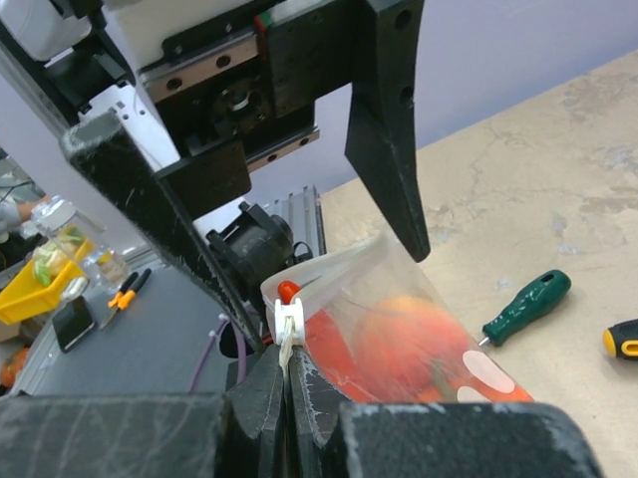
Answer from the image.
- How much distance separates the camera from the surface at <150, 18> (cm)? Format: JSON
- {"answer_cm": 13.8}
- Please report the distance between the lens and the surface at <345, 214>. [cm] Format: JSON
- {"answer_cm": 67.4}
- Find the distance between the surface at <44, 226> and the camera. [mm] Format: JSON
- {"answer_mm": 710}
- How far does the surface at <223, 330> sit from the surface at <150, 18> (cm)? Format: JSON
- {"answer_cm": 46.7}
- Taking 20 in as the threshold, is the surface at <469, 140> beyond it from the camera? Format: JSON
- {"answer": true}
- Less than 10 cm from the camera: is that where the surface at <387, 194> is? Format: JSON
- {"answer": false}
